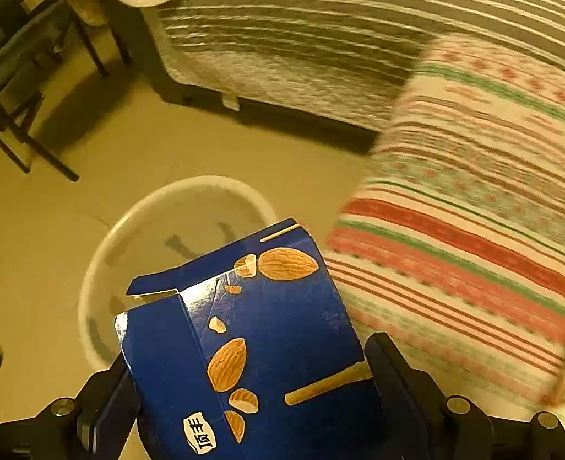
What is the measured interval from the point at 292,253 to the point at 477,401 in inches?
5.18

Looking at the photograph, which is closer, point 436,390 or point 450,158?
point 436,390

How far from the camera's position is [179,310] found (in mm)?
96

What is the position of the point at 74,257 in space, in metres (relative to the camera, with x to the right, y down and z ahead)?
(-0.491, 0.061, 0.694)

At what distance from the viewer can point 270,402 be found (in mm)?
88

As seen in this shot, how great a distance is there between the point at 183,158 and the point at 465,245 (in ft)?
2.28

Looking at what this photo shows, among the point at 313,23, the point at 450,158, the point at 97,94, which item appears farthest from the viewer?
the point at 97,94

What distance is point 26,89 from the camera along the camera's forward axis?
155.0cm

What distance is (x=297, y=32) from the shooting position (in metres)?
0.43

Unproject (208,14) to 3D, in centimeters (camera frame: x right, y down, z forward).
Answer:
(-11.7, -36.5, 47.8)

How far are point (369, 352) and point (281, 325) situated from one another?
2.9cm

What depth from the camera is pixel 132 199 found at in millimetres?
737

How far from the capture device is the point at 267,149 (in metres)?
0.70

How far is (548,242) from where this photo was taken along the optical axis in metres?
0.17

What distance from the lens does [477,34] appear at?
27.7cm

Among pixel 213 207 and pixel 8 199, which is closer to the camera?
pixel 213 207

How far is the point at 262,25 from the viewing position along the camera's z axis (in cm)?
45.2

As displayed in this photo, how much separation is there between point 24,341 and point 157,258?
2.025 feet

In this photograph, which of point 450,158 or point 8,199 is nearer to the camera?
point 450,158

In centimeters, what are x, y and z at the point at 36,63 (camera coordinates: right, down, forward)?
(-172.4, -122.7, 173.1)

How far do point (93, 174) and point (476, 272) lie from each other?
936 millimetres

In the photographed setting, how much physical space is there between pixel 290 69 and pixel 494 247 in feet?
1.47

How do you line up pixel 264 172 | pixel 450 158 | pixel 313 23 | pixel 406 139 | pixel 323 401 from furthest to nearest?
pixel 264 172 → pixel 313 23 → pixel 406 139 → pixel 450 158 → pixel 323 401
